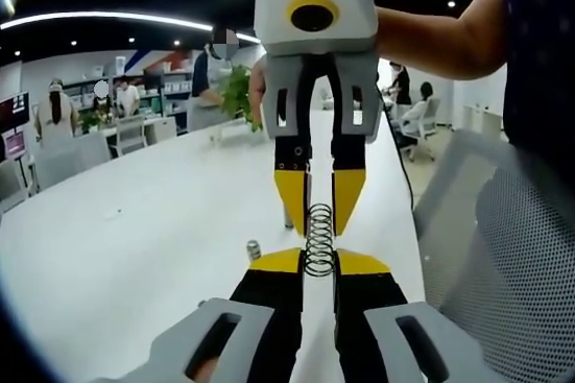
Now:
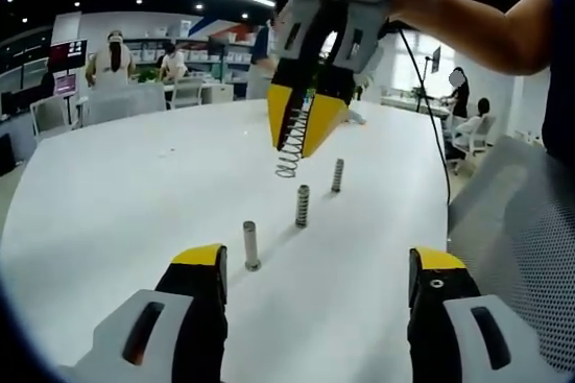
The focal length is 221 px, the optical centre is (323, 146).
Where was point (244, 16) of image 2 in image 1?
[177, 42]
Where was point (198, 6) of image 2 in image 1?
[131, 40]
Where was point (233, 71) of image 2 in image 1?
[172, 102]
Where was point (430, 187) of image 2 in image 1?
[389, 193]
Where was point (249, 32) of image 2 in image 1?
[184, 59]
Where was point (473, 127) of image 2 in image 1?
[420, 113]
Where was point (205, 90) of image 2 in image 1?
[147, 127]
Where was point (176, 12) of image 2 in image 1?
[110, 48]
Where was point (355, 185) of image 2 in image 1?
hidden
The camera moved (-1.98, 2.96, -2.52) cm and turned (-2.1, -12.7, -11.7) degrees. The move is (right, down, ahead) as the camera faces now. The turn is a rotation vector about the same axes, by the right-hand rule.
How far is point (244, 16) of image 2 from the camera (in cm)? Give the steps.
Same point in image 1: (177, 42)
Lens distortion: too large to triangulate
Depth ≈ 444.7 cm
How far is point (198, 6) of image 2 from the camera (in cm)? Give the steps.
Same point in image 1: (131, 40)
Lens distortion: too large to triangulate
Depth ≈ 367.0 cm
